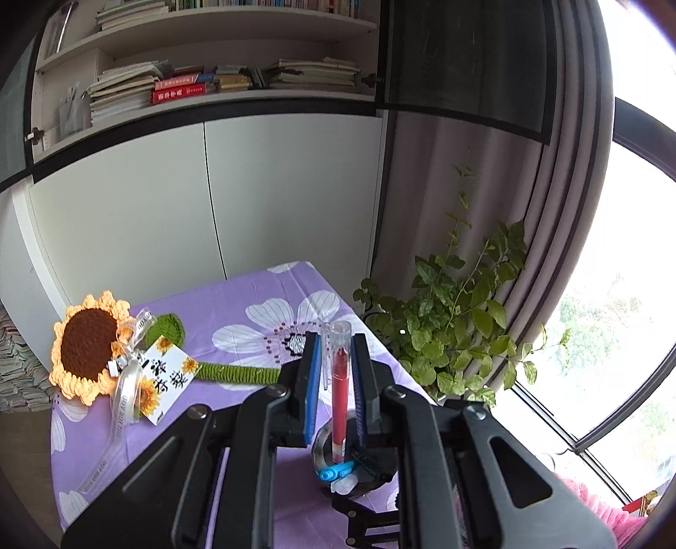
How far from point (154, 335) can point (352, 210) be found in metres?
0.679

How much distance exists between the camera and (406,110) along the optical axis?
0.605 metres

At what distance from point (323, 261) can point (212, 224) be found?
40.1cm

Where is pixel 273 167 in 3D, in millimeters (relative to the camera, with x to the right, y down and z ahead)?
(-169, -279, 616)

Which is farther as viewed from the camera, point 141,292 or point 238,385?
point 141,292

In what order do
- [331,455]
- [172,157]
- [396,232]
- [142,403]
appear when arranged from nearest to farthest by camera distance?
[331,455] → [142,403] → [172,157] → [396,232]

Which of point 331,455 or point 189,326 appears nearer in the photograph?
point 331,455

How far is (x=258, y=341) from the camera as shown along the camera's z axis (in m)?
0.369

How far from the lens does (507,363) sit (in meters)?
0.573

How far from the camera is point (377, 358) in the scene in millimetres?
358

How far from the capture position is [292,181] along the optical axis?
66.6 cm

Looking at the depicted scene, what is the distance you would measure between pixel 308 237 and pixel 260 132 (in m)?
0.357

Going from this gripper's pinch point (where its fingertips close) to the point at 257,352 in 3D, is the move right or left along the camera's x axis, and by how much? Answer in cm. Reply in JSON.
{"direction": "left", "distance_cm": 11.8}

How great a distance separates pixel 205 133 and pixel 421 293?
62.9 cm

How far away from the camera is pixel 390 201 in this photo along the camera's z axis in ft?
2.911

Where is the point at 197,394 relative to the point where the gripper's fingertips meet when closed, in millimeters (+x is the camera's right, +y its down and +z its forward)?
(-190, 124, 152)

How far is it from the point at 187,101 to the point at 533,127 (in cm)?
75.7

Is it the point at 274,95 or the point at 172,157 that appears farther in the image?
the point at 274,95

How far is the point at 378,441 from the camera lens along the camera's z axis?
65mm

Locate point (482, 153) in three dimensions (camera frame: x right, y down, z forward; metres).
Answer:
(0.361, -0.309, 0.532)

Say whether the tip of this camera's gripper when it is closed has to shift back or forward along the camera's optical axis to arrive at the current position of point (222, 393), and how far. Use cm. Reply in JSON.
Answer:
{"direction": "forward", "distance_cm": 16.1}

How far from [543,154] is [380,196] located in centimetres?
57.3

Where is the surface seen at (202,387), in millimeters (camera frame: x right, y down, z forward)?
(-186, 151, 293)

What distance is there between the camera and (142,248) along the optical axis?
51.9 centimetres

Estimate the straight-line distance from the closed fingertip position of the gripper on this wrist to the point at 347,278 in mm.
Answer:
861

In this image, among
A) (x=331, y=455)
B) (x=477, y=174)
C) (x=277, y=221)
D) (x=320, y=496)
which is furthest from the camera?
(x=277, y=221)

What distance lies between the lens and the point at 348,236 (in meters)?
0.881
